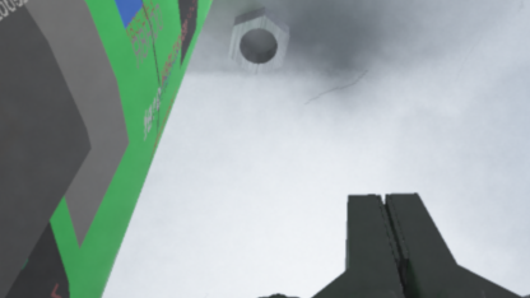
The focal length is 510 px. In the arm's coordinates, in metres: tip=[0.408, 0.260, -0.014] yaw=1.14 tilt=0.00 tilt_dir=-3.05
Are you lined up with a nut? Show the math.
Nut: pixel (256, 57)
Spot straight below the gripper: (357, 150)
Gap right in the picture ~ -0.026 m
Gap up in the picture ~ 0.030 m
Picture right, in the arm's axes = (cos(yaw), sin(yaw)) = (cos(1.14), sin(1.14)) = (0.418, 0.909)
Picture up, in the arm's axes = (-sin(yaw), cos(yaw)) = (-0.909, 0.418)
Move = gap right * picture right + gap up * picture up = -0.026 * (0.418, 0.909) + 0.030 * (-0.909, 0.418) = (-0.038, -0.011) m
Target = tip + move = (0.408, 0.260) + (-0.038, -0.011) = (0.370, 0.249) m
Length of the move = sqrt((-0.038)**2 + (-0.011)**2) = 0.040 m
Lined up (within 0.02 m)? 0.040 >= 0.02, so no
